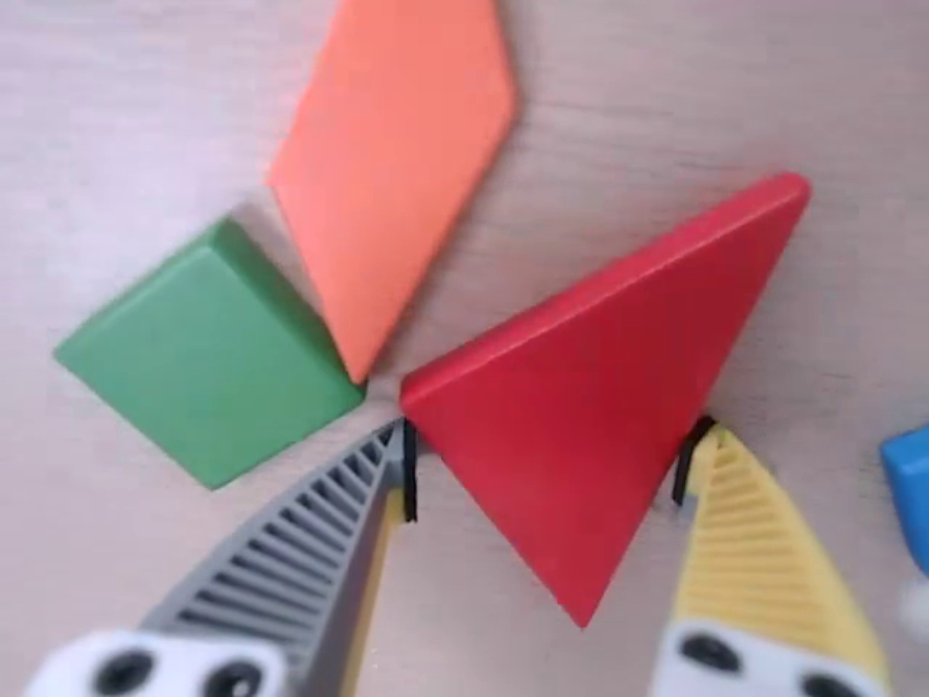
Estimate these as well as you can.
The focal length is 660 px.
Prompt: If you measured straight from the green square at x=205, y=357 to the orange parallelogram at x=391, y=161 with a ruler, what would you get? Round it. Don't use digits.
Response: Four centimetres.

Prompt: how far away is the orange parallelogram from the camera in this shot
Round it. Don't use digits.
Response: Nine centimetres.

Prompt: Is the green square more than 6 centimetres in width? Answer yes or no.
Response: No.

